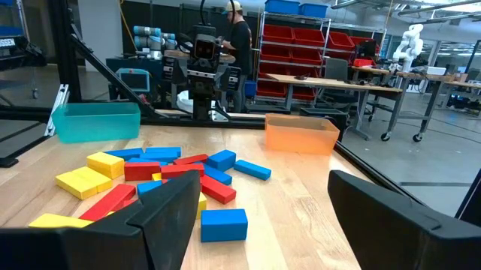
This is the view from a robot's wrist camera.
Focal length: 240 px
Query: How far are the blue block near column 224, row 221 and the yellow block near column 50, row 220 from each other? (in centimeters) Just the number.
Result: 21.9
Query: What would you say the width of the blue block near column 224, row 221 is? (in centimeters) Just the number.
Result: 3.9
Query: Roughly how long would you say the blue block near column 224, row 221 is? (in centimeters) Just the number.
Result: 6.0
